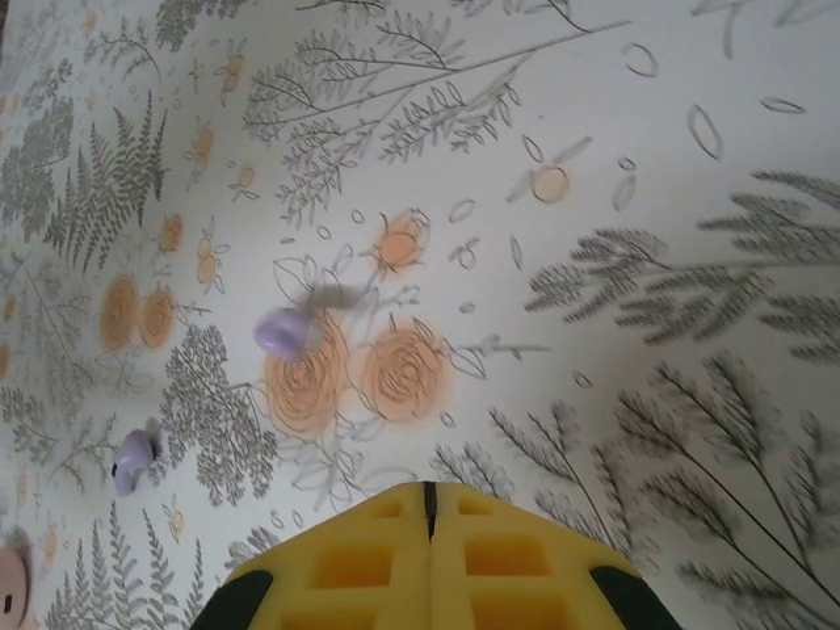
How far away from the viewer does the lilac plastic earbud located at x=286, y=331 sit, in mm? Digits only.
169
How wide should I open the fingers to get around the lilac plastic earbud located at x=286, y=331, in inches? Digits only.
0.7
